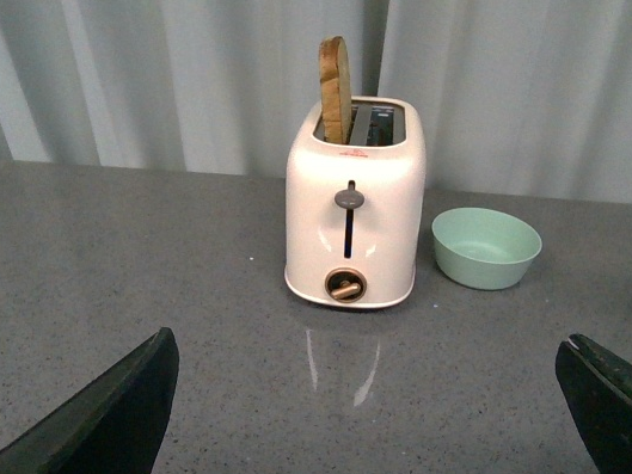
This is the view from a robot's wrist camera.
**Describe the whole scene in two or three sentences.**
A toaster with a slice of bread sticking up out of it stands on a dark speckled surface, with an empty bowl to its right. A pale curtain hangs behind them. The dark fingers of a gripper reach in from the lower left and right edges.

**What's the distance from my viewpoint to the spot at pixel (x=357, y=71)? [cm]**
65.2 cm

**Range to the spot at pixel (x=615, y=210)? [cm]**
69.8 cm

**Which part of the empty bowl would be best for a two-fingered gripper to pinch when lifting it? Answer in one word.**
Rim

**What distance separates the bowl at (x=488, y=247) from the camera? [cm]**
58.4 cm

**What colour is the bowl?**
The bowl is pale mint green.

